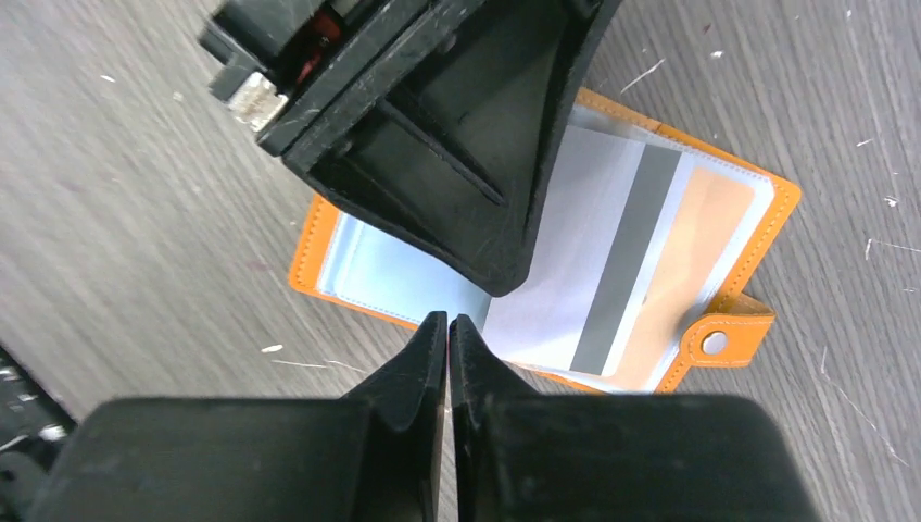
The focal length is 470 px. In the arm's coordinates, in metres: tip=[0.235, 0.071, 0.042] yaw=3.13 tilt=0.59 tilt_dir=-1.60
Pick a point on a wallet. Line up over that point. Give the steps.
Wallet: at (628, 310)
Going straight down, the gripper lands at: (445, 290)
Gap right in the image ≈ 0.067 m
Gap up in the image ≈ -0.003 m
Image right, in the arm's axes = (cos(yaw), sin(yaw)) = (cos(3.13), sin(3.13)) = (-1.000, 0.012)
Image up, in the arm's axes = (-sin(yaw), cos(yaw)) = (-0.012, -1.000)
Move = gap right · image right + gap up · image up = 0.067 · (-1.000, 0.012) + (-0.003) · (-0.012, -1.000) = (-0.067, 0.004) m
Target = tip + move = (0.235, 0.071) + (-0.067, 0.004) = (0.168, 0.075) m
Length of the move = √((-0.067)² + 0.004²) = 0.067 m
Lined up before moving (within 0.02 m)? 0.067 ≥ 0.02, so no
